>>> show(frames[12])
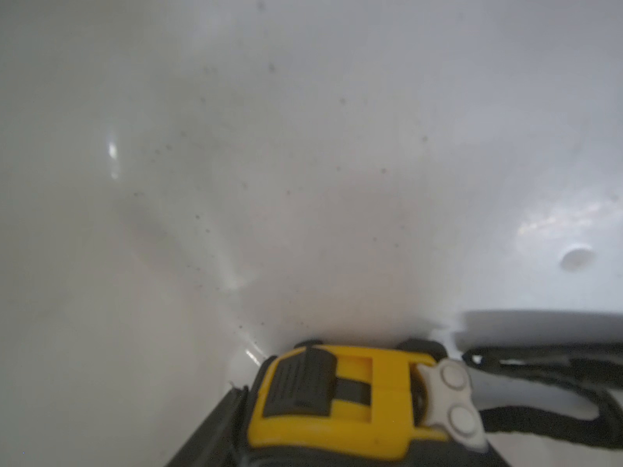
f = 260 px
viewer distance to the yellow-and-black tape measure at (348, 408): 2.4 inches.
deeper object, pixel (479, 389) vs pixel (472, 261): Pixel (479, 389).
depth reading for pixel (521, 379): 2.8 inches.
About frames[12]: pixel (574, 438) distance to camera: 2.7 inches.
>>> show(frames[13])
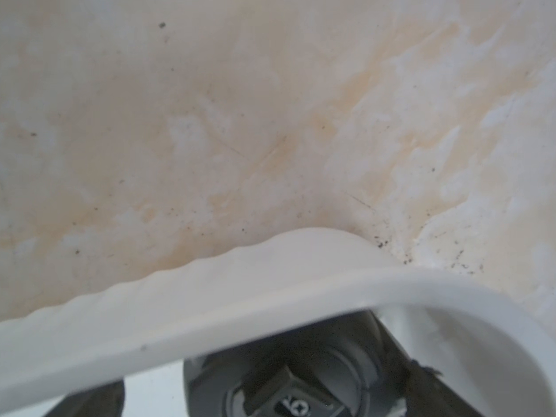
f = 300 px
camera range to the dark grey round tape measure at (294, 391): 3.3 inches.
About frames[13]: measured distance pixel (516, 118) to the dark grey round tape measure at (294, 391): 4.7 inches.
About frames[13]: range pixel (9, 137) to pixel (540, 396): 6.4 inches.
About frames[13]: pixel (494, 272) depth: 5.3 inches.
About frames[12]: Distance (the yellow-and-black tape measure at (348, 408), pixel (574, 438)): 2.8 inches.
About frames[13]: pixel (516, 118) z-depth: 4.6 inches.
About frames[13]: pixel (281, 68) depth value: 3.9 inches.
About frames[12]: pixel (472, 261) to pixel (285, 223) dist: 1.8 inches.
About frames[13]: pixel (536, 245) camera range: 5.3 inches.
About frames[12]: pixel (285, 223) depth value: 2.6 inches.
